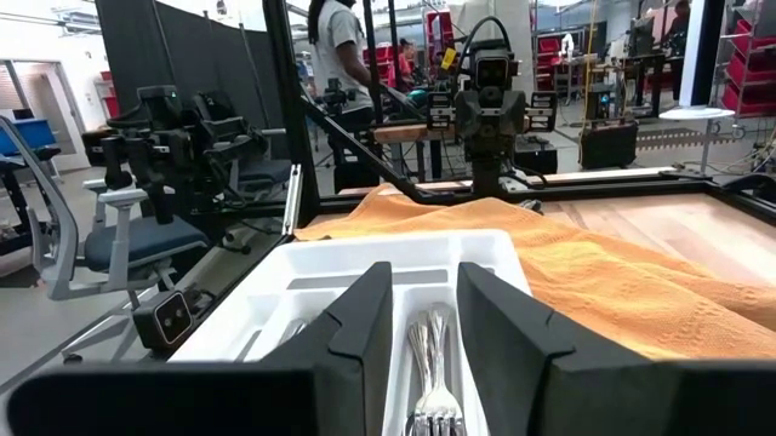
To grasp the mustard-yellow cloth at x=645, y=297, the jaws have to slide right.
Per the wrist feed, pointing the jaws at the mustard-yellow cloth at x=645, y=297 needs a move down.
